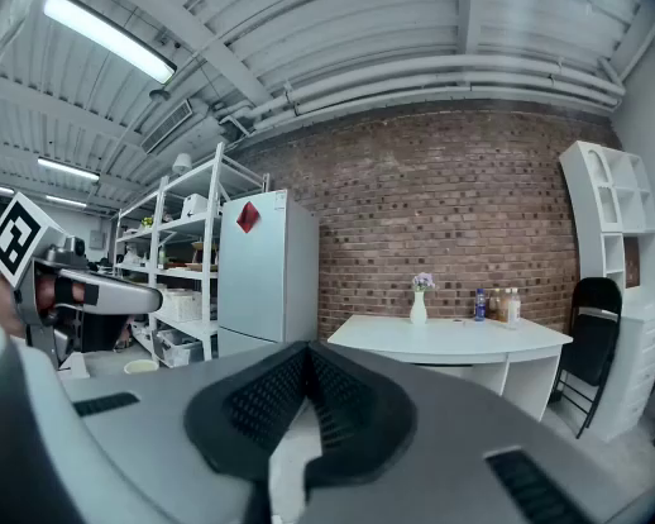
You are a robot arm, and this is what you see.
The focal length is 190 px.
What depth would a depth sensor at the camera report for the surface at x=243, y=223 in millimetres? 1042
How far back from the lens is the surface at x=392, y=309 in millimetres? 1343
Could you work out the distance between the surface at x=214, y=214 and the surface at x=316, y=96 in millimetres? 1348
